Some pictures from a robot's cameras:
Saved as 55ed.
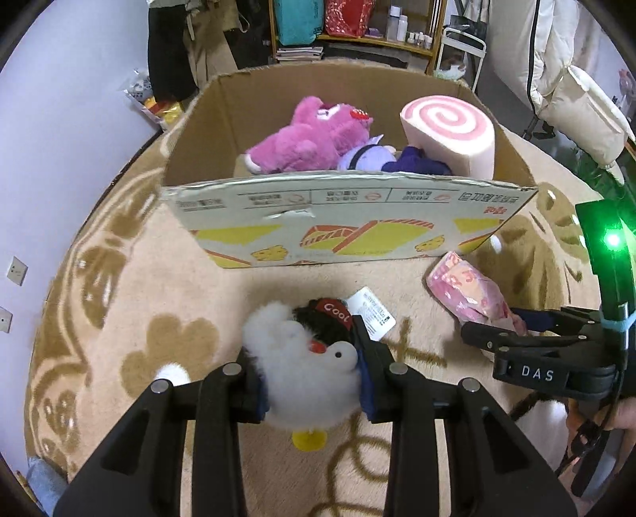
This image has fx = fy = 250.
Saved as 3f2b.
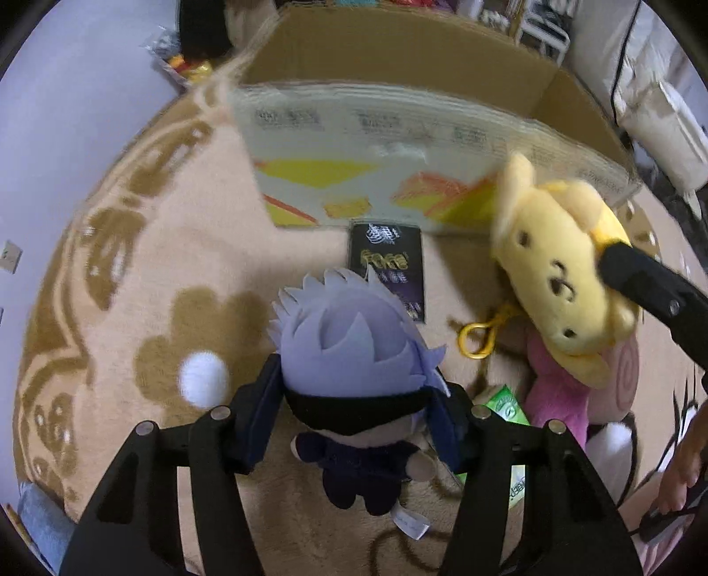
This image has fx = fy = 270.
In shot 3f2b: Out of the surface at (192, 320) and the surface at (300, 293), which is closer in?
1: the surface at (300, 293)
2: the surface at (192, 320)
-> 1
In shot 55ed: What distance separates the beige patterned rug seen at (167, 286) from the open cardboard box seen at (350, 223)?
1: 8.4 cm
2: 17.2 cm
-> 2
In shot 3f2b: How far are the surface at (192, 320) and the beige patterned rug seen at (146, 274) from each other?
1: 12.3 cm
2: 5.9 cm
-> 2
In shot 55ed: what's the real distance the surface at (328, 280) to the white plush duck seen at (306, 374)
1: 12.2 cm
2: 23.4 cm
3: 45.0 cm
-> 1
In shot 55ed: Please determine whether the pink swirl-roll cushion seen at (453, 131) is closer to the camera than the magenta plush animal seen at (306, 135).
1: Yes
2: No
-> 1
